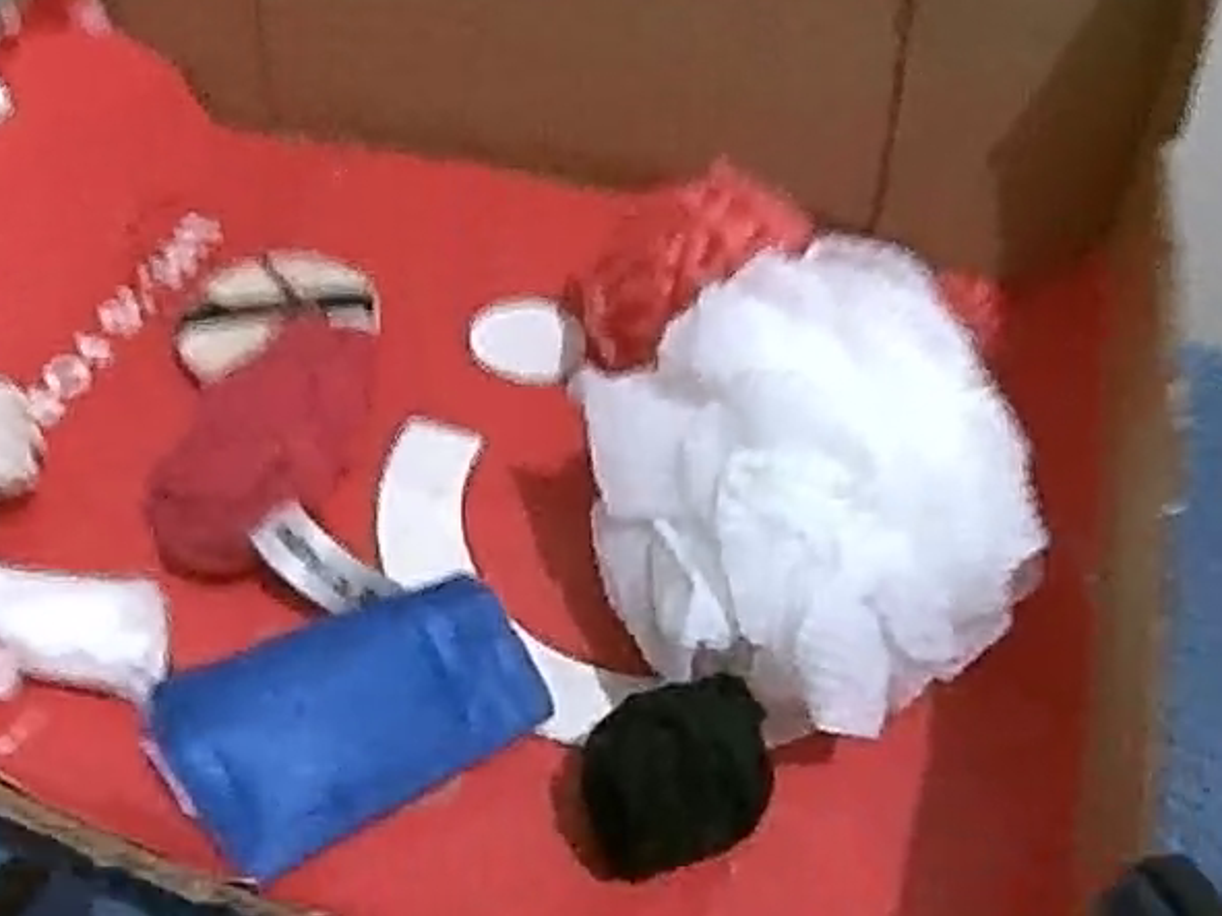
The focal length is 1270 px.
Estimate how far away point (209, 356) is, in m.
0.320
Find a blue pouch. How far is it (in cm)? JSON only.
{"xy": [354, 726], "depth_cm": 24.2}
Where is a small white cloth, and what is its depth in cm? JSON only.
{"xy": [65, 633], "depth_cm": 24.8}
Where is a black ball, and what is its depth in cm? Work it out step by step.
Location: (675, 778)
Endpoints: (576, 802), (767, 754)
Size in the image = sqrt((767 - 576)^2 + (802 - 754)^2) = 197 px
Actual size ≈ 3.6 cm
Distance = focal length * actual size / size in the image = 1270 * 3.6 / 197 = 23.2 cm
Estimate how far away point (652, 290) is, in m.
0.283
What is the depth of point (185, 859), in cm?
23.4
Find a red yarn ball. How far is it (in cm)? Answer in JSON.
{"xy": [261, 468], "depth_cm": 26.5}
